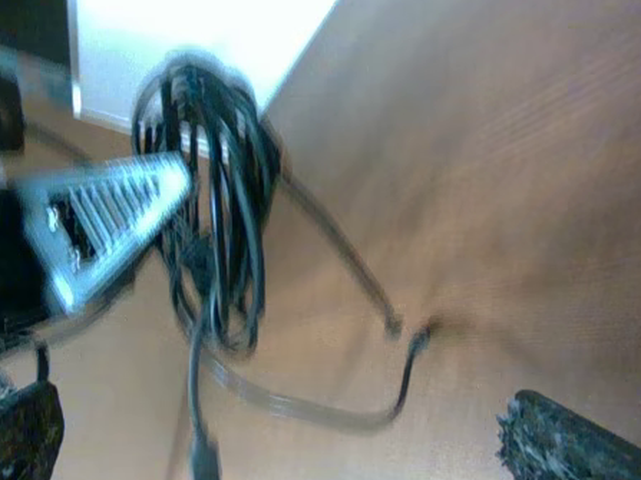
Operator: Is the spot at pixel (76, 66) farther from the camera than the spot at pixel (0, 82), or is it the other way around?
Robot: spot at pixel (76, 66)
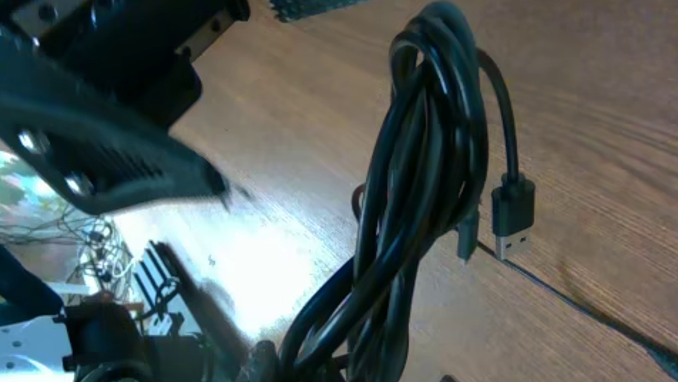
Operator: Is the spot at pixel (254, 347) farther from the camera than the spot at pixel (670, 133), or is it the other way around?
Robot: spot at pixel (254, 347)
